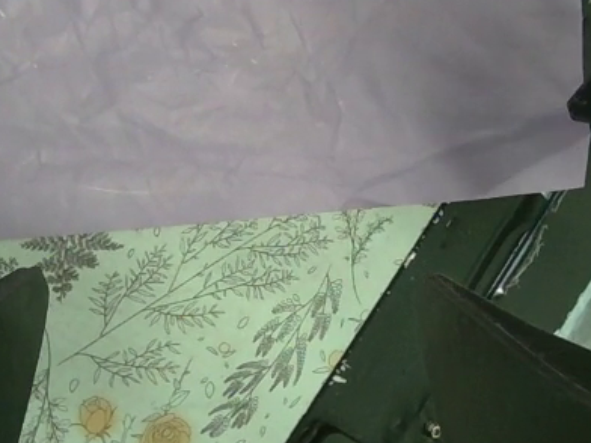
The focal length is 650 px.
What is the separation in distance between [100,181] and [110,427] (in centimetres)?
12.6

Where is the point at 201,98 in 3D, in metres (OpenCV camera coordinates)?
(-0.048, -0.062, 0.324)

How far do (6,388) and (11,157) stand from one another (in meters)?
0.20

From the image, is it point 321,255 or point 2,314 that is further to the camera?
point 321,255

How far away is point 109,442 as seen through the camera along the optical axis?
0.33m

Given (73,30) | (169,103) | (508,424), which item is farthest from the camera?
(169,103)

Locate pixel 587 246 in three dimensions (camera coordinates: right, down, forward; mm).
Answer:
(184, 15, 426)

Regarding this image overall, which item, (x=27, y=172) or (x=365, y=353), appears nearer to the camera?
(x=27, y=172)

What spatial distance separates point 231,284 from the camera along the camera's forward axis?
0.34m

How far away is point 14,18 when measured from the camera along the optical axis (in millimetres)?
285

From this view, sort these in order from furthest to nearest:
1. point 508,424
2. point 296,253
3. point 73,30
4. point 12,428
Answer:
1. point 296,253
2. point 73,30
3. point 12,428
4. point 508,424

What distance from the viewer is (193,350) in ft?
1.11

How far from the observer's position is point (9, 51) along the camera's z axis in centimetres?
28.7

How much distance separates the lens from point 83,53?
0.30 metres

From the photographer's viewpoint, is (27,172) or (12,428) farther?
(27,172)

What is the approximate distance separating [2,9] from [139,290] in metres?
0.15

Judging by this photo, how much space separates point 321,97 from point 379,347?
14.7 centimetres

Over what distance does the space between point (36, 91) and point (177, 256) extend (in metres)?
0.11

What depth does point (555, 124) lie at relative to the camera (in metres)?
0.41

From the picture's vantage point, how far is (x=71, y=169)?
0.30 m

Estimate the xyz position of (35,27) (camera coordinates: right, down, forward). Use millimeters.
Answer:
(-121, -90, 289)

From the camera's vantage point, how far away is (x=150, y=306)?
0.33 metres

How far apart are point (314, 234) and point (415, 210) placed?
6.4cm
